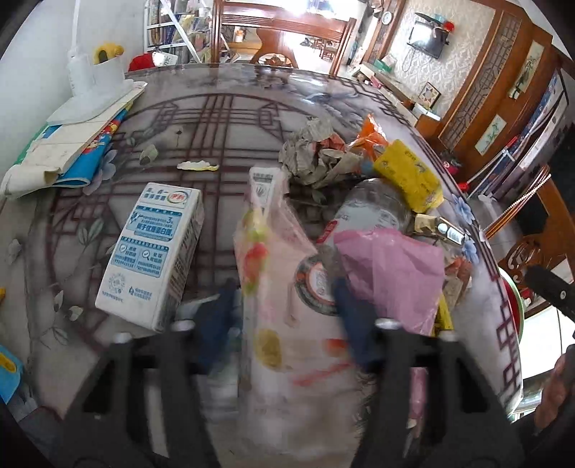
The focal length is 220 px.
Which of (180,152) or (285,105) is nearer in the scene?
(180,152)

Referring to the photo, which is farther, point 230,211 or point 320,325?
point 230,211

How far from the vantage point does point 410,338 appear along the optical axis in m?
0.063

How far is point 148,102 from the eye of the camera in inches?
11.90

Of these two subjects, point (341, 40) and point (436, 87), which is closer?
point (341, 40)

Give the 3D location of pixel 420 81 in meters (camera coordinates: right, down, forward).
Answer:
(1.854, -1.990, 2.149)

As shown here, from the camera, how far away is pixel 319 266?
110 mm

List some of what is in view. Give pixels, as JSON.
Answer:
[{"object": "clear printed wrapper", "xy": [266, 288]}, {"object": "wall television", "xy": [429, 39]}]

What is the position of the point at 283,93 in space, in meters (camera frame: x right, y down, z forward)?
(-0.005, -0.262, 0.384)

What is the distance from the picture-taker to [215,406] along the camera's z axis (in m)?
0.107

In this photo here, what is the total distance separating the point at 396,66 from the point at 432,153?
349.9cm

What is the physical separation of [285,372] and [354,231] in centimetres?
8.5

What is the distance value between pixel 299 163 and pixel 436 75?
3.150 meters

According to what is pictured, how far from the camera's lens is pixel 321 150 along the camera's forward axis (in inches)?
7.91

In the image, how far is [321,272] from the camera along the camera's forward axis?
0.353ft

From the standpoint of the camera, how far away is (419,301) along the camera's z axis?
98 mm

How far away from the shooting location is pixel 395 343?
62mm

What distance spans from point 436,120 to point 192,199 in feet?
9.186
